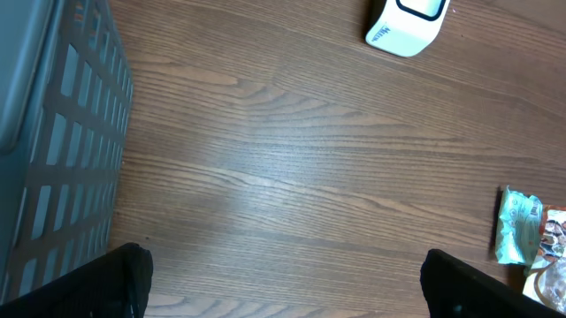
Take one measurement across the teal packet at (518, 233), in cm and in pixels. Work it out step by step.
Actual size: about 11.4 cm
Edges: (516, 263), (521, 193)
Apparent size = sqrt((521 - 516)^2 + (263 - 193)^2) = 70 px
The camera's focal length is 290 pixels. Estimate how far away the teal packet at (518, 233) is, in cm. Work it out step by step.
Depth = focal length * actual size / apparent size = 290 * 11.4 / 70 = 47.2 cm
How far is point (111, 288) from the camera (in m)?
0.078
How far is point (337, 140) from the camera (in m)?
0.413
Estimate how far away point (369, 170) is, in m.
0.422
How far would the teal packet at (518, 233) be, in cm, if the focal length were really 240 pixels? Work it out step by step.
Depth = focal length * actual size / apparent size = 240 * 11.4 / 70 = 39.1 cm
